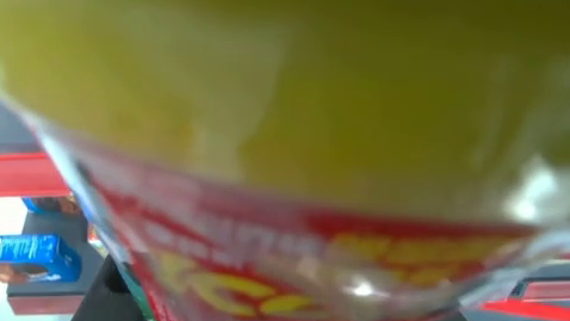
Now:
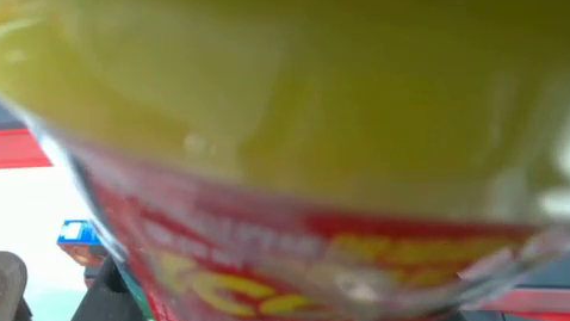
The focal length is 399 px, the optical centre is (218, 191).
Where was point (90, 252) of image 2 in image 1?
[12, 270]
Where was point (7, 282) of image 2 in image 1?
out of view
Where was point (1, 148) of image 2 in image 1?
out of view
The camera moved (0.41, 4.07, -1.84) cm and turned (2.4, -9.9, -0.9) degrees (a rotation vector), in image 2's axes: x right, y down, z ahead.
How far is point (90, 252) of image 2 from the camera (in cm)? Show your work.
In image 1: (12, 270)
Lens distortion: small
Corrected for the turn = (12, 270) rotated by (-2.4, 9.9, 0.9) degrees = (90, 279)
Shift in y = 279 - 252 = 27 px
Pixels from centre = 279 - 191 = 88 px
Depth = (focal length * move down - pixels from centre * move ahead) / shift = (399 * 4.07 - 88 * (-1.84)) / 27 = (1623.93 - (-161.92)) / 27 = 1785.85 / 27 = 66.1 cm
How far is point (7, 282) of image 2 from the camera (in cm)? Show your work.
In image 1: out of view, so can't triangulate
Estimated depth ≈ 35.2 cm
